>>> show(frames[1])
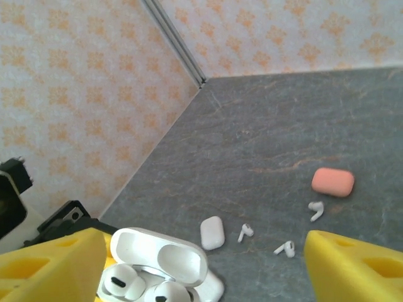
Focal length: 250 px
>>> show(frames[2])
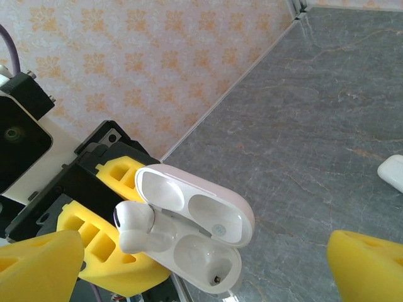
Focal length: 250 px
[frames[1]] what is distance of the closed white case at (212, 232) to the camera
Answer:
Roughly 17.6 inches from the viewpoint.
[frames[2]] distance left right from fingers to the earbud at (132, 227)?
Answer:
My estimate is 1.2 inches to the left.
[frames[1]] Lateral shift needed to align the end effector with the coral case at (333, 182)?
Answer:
Probably 8.1 inches to the right.
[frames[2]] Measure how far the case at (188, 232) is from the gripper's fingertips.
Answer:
Around 0.6 inches to the case at (188, 232).
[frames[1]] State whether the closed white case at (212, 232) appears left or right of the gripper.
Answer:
It's right for the closed white case at (212, 232).
